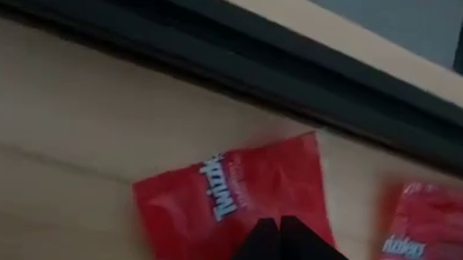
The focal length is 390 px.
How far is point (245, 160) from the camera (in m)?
0.12
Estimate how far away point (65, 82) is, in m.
0.11
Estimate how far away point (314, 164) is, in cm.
12.4
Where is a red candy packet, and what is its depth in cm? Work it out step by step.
Pixel: (201, 202)
Opposite edges: (151, 247), (322, 188)
Apparent span = sqrt((322 - 151)^2 + (247 - 188)^2) = 181 px
Real span ≈ 5.7 cm
Depth = focal length * real span / apparent span = 390 * 5.7 / 181 = 12.3 cm
